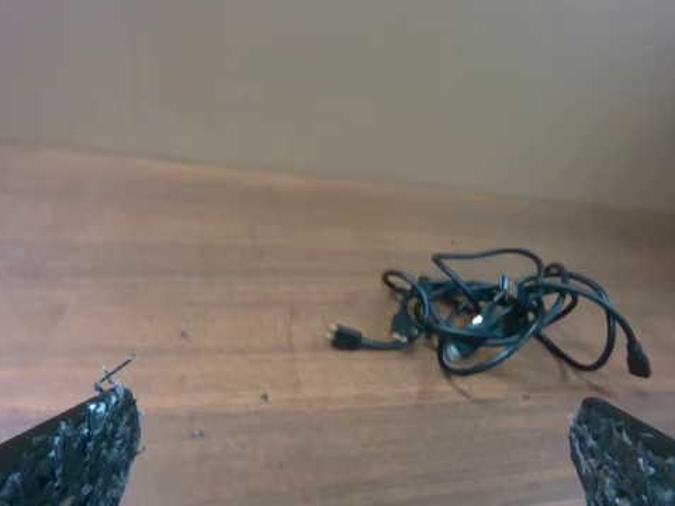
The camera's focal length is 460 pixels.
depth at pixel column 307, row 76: 22 inches
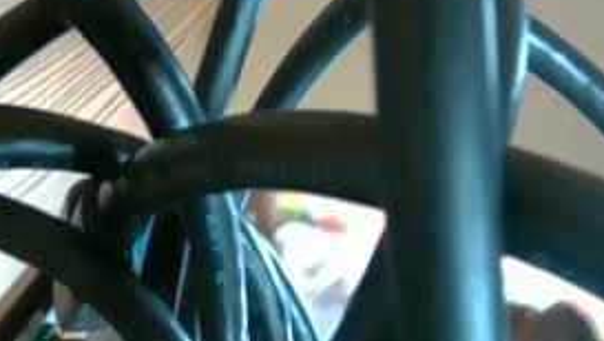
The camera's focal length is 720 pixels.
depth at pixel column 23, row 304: 20 inches
